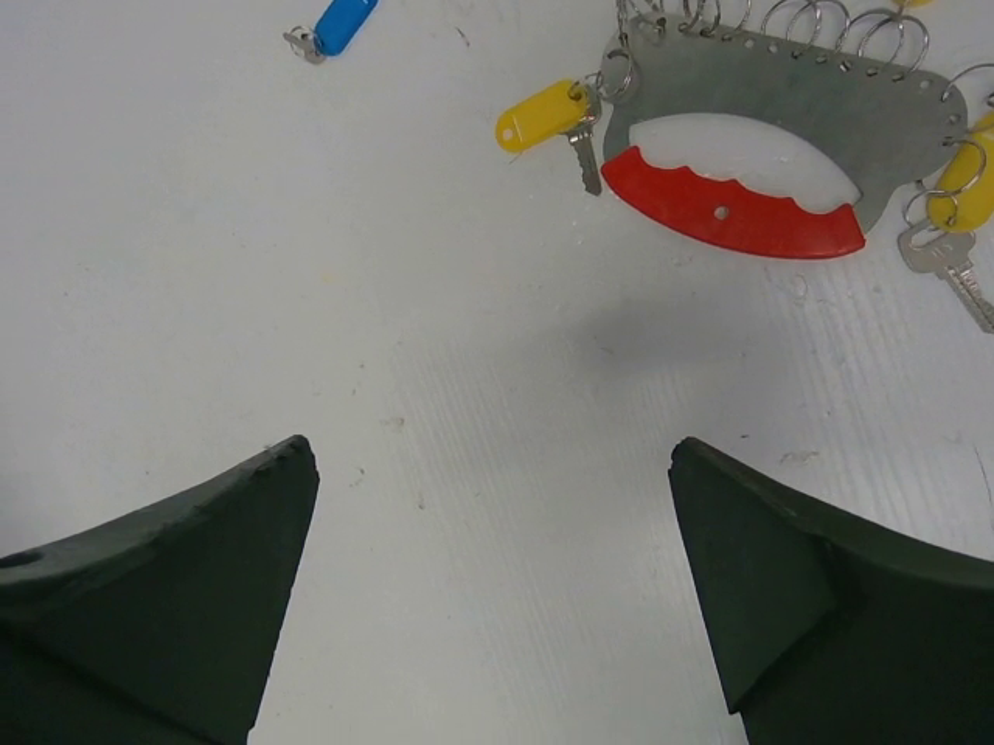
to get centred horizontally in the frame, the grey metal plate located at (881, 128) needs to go left.
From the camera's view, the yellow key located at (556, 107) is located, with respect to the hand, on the right.
